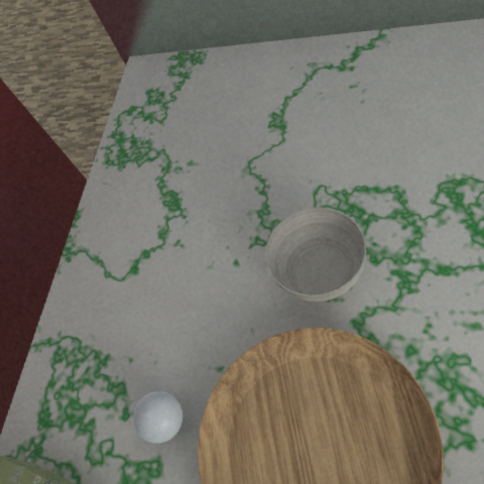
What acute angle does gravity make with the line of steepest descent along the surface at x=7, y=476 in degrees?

90

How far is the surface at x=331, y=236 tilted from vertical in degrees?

36

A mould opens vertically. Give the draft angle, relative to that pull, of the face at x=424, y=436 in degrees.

56

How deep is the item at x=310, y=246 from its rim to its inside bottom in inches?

1.6

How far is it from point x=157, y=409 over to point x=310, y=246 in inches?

7.6

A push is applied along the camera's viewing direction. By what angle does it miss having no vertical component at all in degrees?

57

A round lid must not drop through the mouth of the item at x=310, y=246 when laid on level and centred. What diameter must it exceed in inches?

3.2

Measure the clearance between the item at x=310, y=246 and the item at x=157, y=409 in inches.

4.9

